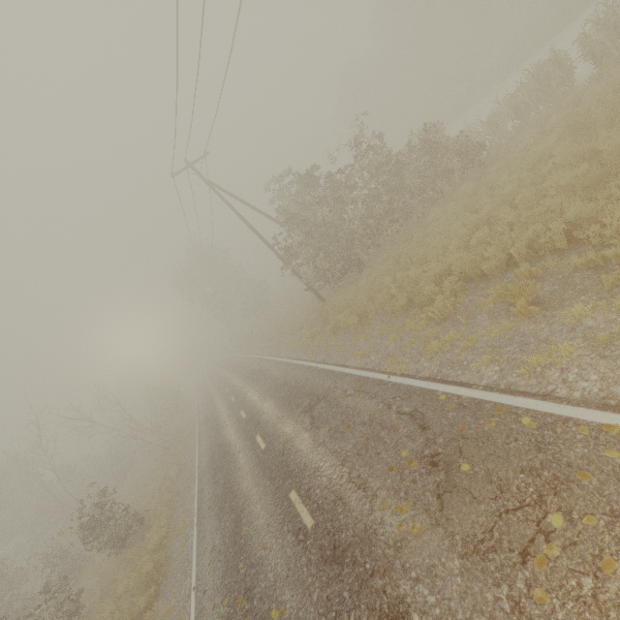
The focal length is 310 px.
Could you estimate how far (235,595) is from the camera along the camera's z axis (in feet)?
21.7

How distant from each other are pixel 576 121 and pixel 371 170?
749cm

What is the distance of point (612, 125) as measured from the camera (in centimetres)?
795

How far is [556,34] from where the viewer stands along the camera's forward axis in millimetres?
23891

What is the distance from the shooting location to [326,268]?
17453 mm

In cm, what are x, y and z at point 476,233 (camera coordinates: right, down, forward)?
(483, -221, 902)

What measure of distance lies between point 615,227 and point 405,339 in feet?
16.5

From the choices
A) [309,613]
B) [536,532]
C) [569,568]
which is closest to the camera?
[569,568]

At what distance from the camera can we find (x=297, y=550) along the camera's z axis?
237 inches

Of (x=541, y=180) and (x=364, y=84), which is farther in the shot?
(x=364, y=84)

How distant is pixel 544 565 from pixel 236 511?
833 cm

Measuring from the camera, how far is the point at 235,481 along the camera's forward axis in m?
10.8

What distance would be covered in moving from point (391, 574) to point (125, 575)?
14354mm

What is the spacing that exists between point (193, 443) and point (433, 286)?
68.1ft

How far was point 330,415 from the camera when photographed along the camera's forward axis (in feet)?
29.0

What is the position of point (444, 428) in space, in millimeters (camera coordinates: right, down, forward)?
(2338, 2068, 5402)

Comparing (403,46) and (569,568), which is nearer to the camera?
(569,568)

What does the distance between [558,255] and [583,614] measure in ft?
20.5

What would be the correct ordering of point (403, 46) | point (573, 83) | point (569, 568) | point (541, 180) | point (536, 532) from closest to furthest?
point (569, 568) < point (536, 532) < point (541, 180) < point (573, 83) < point (403, 46)

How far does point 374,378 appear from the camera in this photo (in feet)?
28.0

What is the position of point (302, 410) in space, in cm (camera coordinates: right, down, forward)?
(-25, 343, 1061)

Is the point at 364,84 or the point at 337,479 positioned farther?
the point at 364,84
